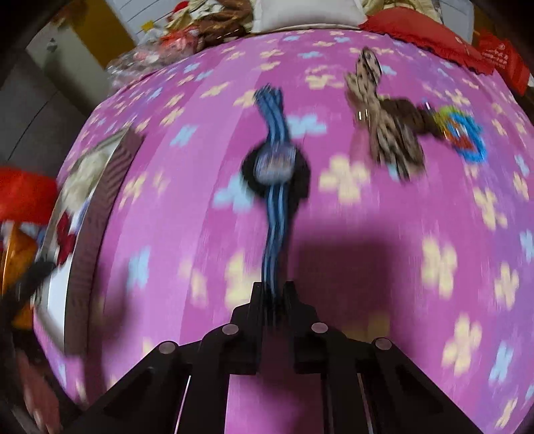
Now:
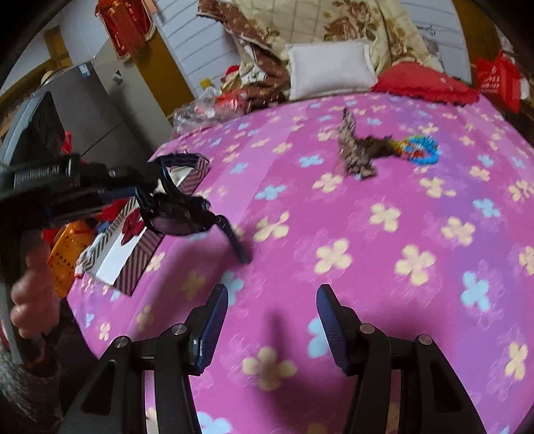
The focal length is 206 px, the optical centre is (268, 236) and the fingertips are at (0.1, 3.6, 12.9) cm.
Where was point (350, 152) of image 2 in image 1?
[377, 124]
